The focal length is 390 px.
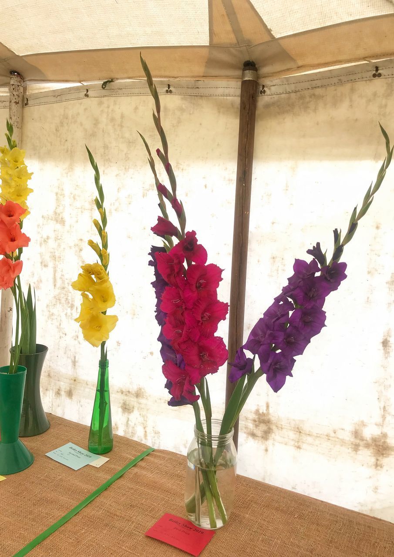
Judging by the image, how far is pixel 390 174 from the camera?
1.30 m

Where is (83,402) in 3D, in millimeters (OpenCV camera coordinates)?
(-527, 577, 1813)

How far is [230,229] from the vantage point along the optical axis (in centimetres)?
152

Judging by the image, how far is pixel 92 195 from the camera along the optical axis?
175cm

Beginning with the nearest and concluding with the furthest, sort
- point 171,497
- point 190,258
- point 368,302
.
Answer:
1. point 190,258
2. point 171,497
3. point 368,302

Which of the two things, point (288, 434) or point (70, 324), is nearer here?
point (288, 434)

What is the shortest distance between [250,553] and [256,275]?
90 cm

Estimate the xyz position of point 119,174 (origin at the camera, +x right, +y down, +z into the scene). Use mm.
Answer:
(-334, -450, 1692)

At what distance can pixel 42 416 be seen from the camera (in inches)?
49.9

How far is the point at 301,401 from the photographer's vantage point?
4.72 ft

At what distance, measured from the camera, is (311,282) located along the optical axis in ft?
2.46

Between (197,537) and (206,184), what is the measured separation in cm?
117

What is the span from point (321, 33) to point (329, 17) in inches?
2.6

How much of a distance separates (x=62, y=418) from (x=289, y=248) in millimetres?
1020

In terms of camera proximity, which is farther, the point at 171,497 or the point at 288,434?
the point at 288,434

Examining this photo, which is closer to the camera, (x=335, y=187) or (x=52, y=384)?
(x=335, y=187)

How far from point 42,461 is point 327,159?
4.34 feet

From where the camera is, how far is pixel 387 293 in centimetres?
131

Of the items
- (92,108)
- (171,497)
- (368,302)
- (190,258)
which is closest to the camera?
(190,258)

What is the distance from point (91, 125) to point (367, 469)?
5.75 feet

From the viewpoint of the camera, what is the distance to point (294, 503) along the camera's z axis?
97cm

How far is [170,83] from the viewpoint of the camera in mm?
1569

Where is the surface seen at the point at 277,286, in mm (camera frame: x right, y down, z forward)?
(301, 30, 1453)
